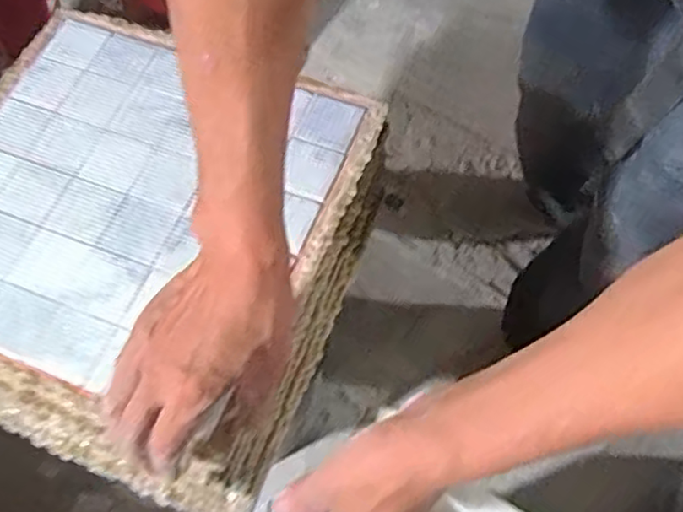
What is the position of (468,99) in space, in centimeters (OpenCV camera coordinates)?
(22.7, -28.3, 118.4)

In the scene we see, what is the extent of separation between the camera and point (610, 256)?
0.59m

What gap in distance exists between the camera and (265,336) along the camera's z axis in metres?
0.35

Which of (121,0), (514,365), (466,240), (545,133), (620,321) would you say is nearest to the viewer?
(620,321)

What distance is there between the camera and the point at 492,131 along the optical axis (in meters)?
1.15

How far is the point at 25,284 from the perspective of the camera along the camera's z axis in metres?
0.49

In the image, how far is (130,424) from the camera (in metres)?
0.37

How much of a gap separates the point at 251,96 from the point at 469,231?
2.626ft

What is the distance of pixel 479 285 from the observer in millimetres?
1016

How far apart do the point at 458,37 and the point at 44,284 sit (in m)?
0.96

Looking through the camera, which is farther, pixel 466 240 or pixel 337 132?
pixel 466 240

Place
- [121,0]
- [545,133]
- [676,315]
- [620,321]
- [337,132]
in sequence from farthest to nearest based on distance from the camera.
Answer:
[121,0] → [545,133] → [337,132] → [620,321] → [676,315]

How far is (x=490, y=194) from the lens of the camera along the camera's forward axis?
1.09m

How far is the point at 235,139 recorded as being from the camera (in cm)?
31.1

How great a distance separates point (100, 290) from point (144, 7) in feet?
3.48

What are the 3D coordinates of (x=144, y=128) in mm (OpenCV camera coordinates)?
(-168, -109, 552)

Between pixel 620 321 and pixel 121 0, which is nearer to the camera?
pixel 620 321

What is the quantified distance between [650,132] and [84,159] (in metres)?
0.45

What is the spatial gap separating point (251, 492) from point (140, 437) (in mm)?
166

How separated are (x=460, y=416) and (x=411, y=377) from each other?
65.3 cm

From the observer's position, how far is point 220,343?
34.8 centimetres

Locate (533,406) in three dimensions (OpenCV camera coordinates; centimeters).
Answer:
(7.9, 6.3, 27.2)

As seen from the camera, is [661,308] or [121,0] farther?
[121,0]
